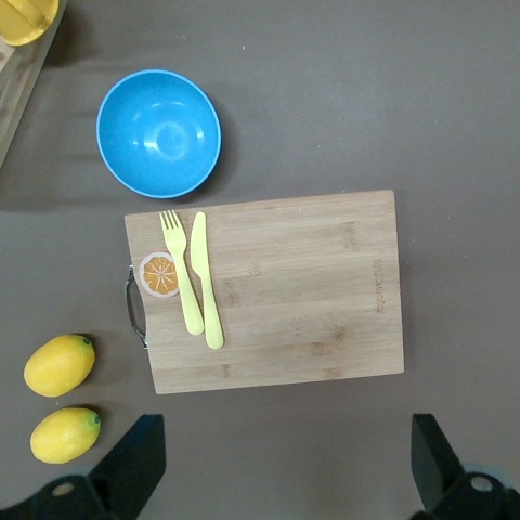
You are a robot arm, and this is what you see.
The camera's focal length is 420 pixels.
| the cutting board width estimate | 0.322 m |
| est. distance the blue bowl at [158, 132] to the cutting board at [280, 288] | 0.234 m |
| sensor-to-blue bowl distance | 0.490 m |
